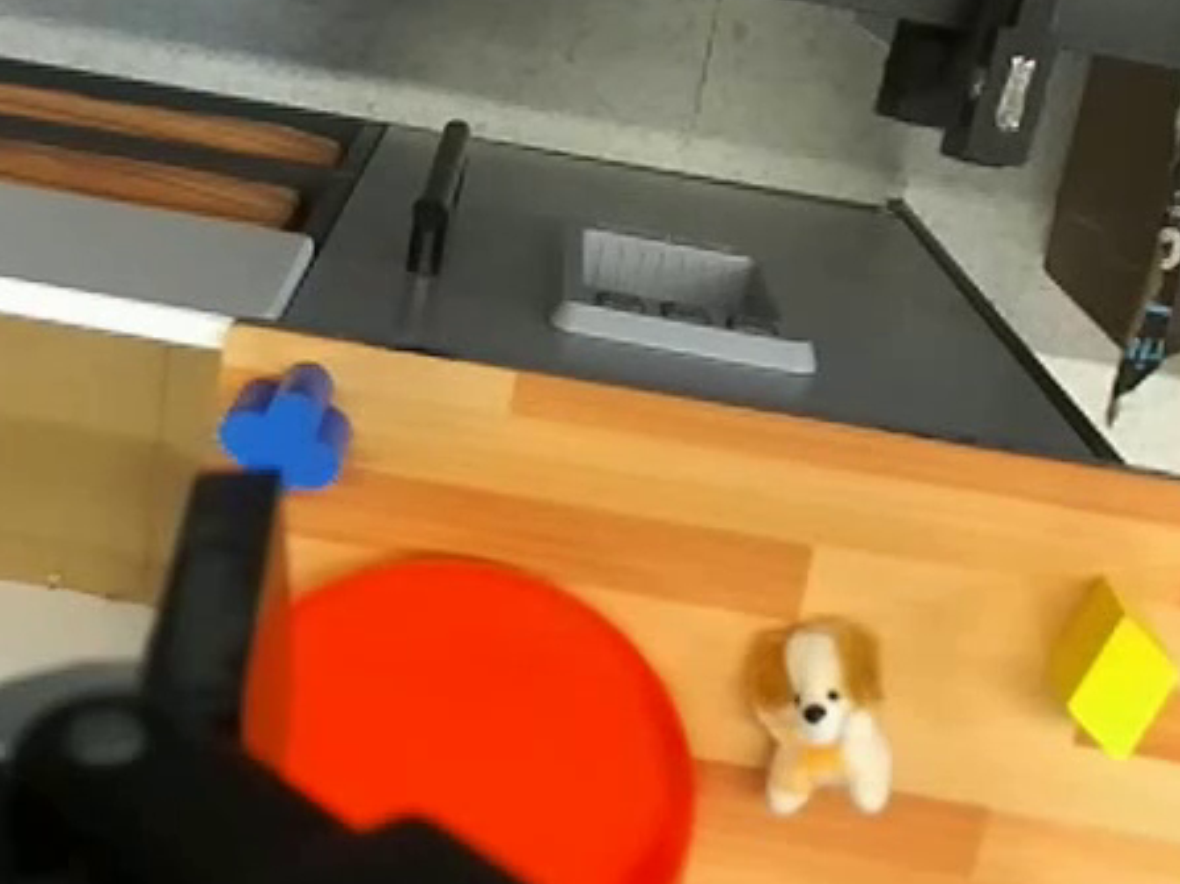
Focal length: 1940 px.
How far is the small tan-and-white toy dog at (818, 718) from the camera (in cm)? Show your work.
Actual span ≈ 5.5 cm
Opposite edges: (807, 627), (827, 784)
Apparent span = √((827 − 807)² + (784 − 627)²) = 158 px
Distance = focal length × actual span / apparent span = 1940 × 5.5 / 158 = 67.5 cm
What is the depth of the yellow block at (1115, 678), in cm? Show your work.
Actual span ≈ 4.3 cm
Opposite edges: (1066, 623), (1151, 720)
Apparent span = √((1151 − 1066)² + (720 − 623)²) = 129 px
Distance = focal length × actual span / apparent span = 1940 × 4.3 / 129 = 64.7 cm
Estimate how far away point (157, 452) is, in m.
0.813
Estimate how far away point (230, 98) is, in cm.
127.2
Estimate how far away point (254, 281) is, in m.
0.798
